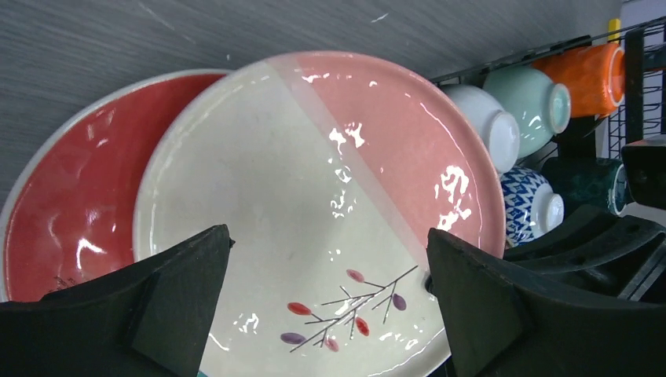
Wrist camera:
If you cut the picture in two and binned the half with the orange mug @ [588, 68], which half, right or left, did you bin? right
In an image editor, if I drag the gripper horizontally until it overlaps the orange mug @ [588, 68], which direction, right or left, do I drag? right
